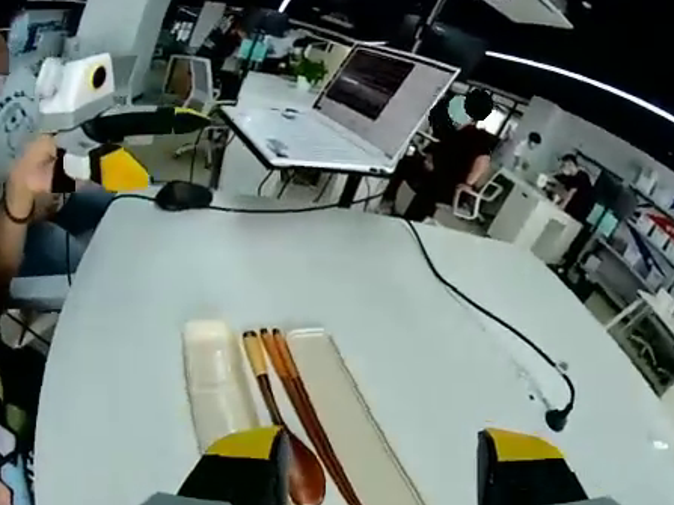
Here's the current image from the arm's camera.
Input: Pick the farther one: the surface at (338, 471) or the surface at (315, 67).
Output: the surface at (315, 67)
Input: Which is further off, the lid at (229, 409) or the surface at (116, 303)?
Output: the surface at (116, 303)
Input: For the log: distance between the surface at (116, 303) and the lid at (229, 409)? In inches, please.
Output: ~7.0 inches
Input: How far would I have to move to get from the surface at (448, 391) to the surface at (338, 471) in a straight line? In inches, please.
Output: ~6.9 inches
Input: Work out whether the surface at (189, 273) or the surface at (211, 195) is the more distant one.
Output: the surface at (211, 195)
